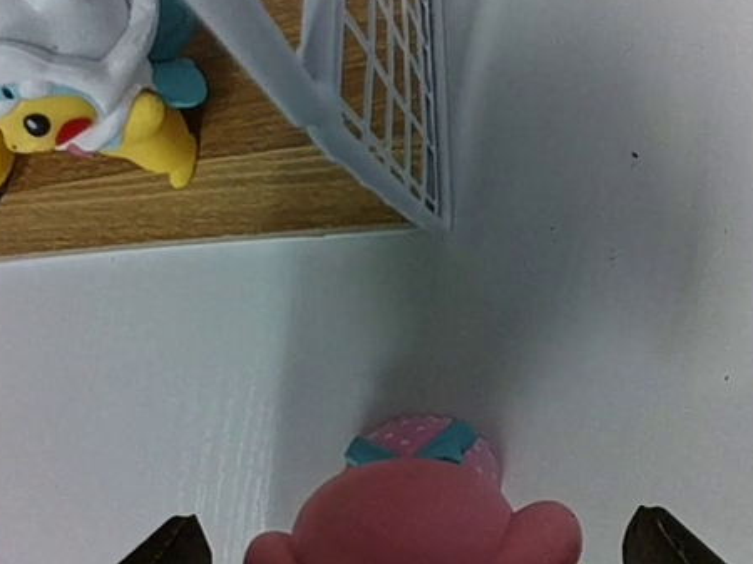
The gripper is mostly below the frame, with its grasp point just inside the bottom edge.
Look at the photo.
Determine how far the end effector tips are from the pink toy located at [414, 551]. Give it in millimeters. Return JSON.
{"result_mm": 16}
